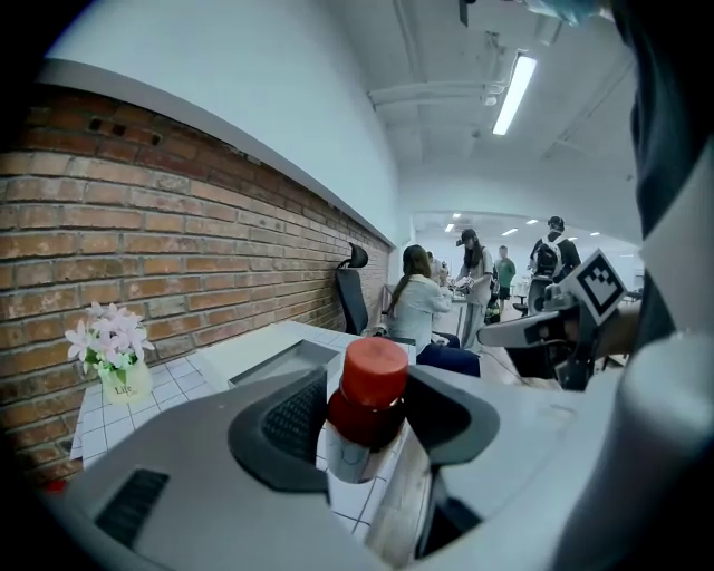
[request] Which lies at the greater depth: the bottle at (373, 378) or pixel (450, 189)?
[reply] Pixel (450, 189).
